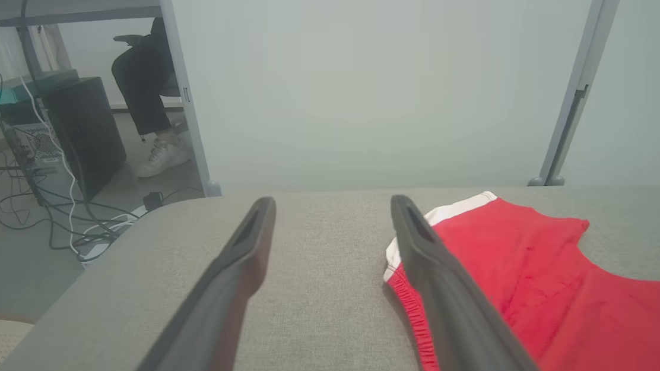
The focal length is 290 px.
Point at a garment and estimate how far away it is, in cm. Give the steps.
Location: (142, 67)
Opposite edges: (137, 45), (156, 131)
Apparent size = √((156 − 137)² + (131 − 45)²) = 88 px
Real size ≈ 41.7 cm
Distance = focal length × real size / apparent size = 290 × 41.7 / 88 = 137.4 cm
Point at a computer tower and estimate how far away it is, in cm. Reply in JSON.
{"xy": [73, 107], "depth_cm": 108.8}
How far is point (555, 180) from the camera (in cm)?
84.3
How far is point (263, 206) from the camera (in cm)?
9.5
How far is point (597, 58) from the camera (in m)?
0.700
